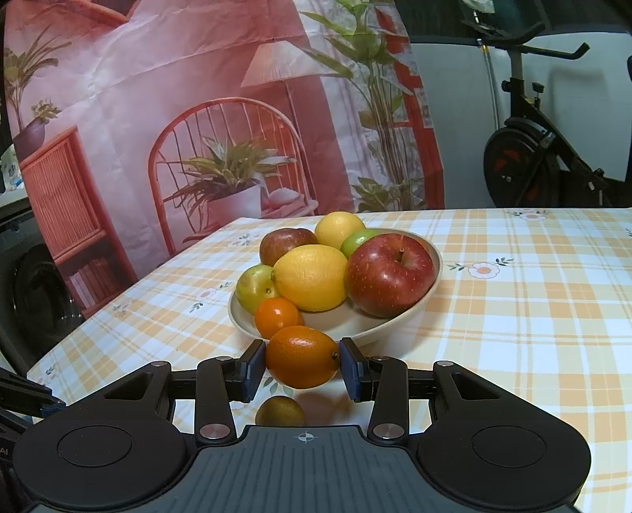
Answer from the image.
* **proximity winner the fruit bowl at (395,322) vs the spot at pixel (266,45):** the fruit bowl at (395,322)
* **proximity winner the spot at pixel (147,277) vs the spot at pixel (345,421):** the spot at pixel (345,421)
* **proximity winner the spot at pixel (282,342) vs the spot at pixel (128,78):** the spot at pixel (282,342)
* **proximity winner the spot at pixel (458,450) vs the spot at pixel (516,382):** the spot at pixel (458,450)
* **distance between the spot at pixel (147,277) and the fruit bowl at (395,322):** 48.8 centimetres
